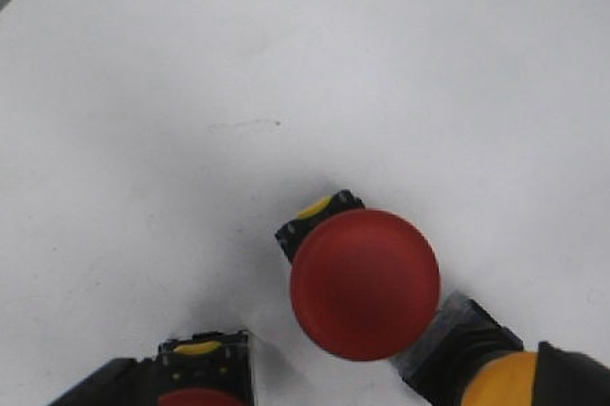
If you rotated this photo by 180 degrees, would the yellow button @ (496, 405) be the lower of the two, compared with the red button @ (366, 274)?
no
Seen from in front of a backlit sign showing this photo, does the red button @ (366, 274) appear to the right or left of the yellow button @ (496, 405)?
left
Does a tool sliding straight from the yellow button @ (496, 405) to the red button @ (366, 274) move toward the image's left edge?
yes
